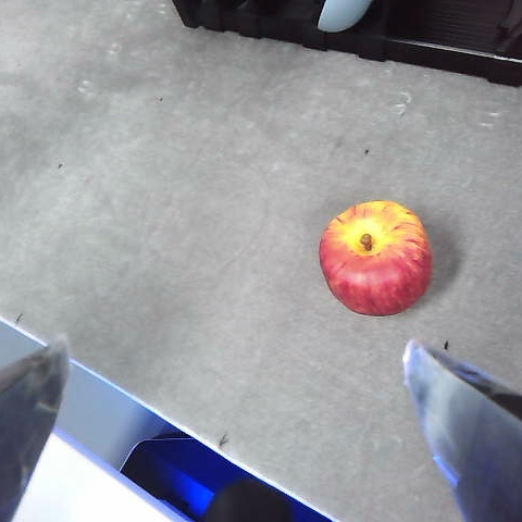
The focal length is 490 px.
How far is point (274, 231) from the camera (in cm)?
39.7
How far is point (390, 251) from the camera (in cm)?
29.3
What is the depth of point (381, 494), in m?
0.303
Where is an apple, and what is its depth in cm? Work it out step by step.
Position in the image: (376, 256)
Endpoints: (375, 201), (375, 314)
Apparent size = 314 − 201 = 113 px
True size ≈ 7.1 cm
Depth = focal length × true size / apparent size = 490 × 7.1 / 113 = 30.8 cm
